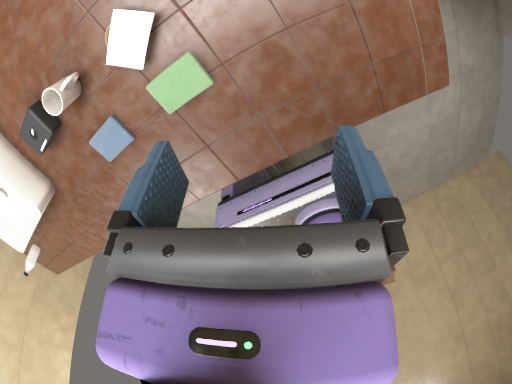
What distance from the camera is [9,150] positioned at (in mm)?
414

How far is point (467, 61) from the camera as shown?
0.993 metres

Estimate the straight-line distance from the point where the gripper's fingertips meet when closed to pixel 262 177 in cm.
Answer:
126.4

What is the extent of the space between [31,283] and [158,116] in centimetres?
208.3

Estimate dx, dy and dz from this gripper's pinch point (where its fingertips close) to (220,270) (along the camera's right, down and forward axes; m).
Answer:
(-0.009, 0.044, -0.068)

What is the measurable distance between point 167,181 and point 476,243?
2.715m

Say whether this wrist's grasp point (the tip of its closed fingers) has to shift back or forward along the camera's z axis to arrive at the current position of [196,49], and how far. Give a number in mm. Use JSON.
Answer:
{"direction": "forward", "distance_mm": 242}

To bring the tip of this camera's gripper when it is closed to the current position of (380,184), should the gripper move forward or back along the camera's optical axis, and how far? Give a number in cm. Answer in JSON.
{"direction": "back", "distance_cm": 4.9}

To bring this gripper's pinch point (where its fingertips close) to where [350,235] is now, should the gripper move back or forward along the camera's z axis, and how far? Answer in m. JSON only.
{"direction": "back", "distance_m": 0.067}

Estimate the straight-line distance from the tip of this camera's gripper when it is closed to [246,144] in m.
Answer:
0.434

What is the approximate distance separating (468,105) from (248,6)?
2263mm

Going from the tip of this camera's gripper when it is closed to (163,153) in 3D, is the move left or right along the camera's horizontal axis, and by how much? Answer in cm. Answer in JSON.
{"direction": "left", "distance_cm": 5.0}

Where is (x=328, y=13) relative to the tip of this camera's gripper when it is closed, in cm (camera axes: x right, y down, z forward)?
(14.4, -33.1, 19.5)

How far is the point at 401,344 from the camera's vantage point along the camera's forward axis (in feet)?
4.570

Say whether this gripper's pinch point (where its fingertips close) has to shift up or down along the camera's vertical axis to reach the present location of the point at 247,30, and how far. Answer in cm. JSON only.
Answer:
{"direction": "up", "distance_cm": 29.0}

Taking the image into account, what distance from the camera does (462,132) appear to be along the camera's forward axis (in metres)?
1.507

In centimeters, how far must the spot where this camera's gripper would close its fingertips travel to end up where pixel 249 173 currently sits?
49.4

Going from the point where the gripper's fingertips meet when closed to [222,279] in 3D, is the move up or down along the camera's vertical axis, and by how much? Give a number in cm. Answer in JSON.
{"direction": "down", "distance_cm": 4.6}

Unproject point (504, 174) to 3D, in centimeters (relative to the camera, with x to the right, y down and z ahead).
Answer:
(304.6, -21.5, 148.7)

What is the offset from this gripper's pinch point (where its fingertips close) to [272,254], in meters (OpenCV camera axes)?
(0.006, 0.040, -0.067)
